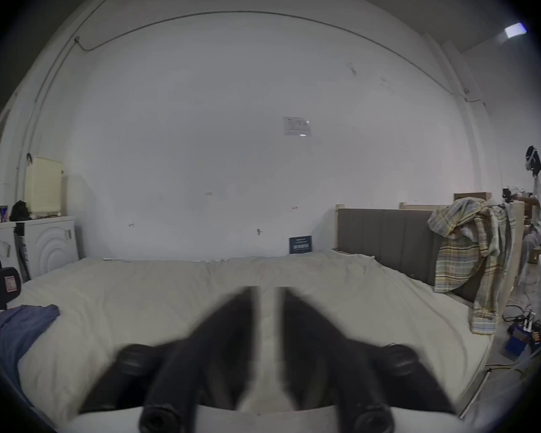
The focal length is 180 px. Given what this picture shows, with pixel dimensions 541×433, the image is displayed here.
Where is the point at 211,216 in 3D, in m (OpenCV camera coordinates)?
(-0.412, -0.001, 1.188)

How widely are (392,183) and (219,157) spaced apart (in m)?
1.582

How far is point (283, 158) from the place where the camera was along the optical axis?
49.55 inches

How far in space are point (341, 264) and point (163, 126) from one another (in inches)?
61.08

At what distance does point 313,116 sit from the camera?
1.282m

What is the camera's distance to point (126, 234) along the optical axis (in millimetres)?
1070

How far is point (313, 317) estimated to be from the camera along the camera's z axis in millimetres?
77

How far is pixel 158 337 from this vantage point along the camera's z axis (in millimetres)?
353

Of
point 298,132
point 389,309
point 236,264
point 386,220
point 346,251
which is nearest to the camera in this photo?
point 389,309

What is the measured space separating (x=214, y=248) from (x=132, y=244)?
0.672 m

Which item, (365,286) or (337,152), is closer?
(365,286)

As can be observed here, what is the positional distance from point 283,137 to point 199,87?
823 millimetres

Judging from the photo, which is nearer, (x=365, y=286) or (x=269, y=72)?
(x=365, y=286)

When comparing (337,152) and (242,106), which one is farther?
(337,152)

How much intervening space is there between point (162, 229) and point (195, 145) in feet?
2.162

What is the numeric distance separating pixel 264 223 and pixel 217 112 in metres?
0.919

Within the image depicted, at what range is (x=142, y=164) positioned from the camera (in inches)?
42.33

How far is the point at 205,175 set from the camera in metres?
1.168

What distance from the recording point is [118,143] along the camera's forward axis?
1016 millimetres

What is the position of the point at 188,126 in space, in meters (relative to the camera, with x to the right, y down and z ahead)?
(-0.612, -0.673, 1.125)

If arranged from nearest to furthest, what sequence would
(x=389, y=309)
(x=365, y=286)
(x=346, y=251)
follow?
(x=389, y=309) → (x=365, y=286) → (x=346, y=251)

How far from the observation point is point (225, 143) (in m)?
1.180

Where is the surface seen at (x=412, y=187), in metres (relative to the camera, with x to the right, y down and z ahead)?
(1.553, -0.300, 1.504)
